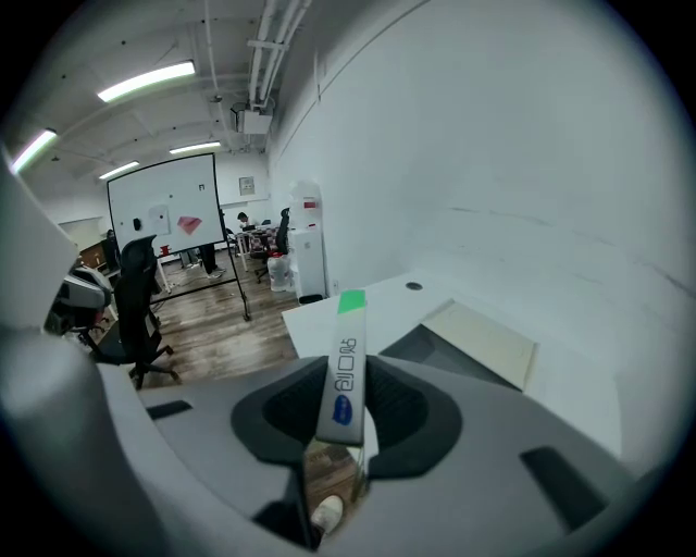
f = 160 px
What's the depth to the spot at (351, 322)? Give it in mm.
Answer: roughly 111mm
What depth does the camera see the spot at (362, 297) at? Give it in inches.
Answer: roughly 4.8in
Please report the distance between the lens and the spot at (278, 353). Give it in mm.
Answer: roughly 1180mm
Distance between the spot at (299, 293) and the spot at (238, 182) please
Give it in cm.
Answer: roughly 431.5cm
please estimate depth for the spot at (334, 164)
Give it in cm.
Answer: roughly 110.8cm
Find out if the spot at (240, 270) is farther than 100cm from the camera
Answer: yes
